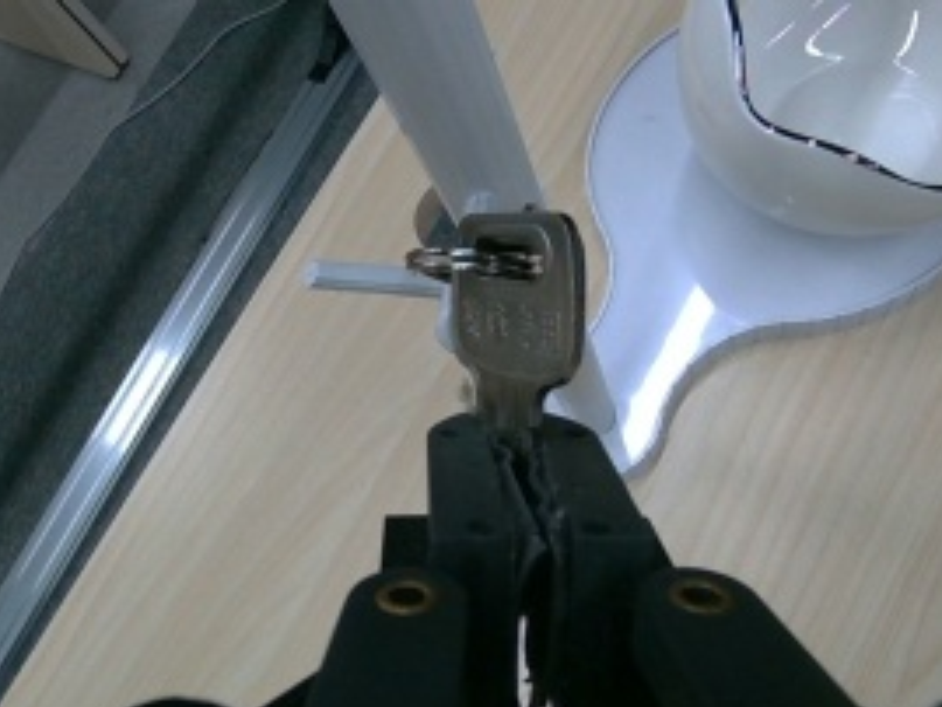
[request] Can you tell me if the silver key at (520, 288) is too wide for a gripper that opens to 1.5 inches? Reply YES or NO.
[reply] NO.
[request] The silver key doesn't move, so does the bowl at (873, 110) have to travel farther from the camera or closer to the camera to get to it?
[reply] Closer.
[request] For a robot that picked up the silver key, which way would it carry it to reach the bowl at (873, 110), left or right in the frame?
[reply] Right.
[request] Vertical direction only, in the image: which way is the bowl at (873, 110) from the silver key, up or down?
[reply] Up.
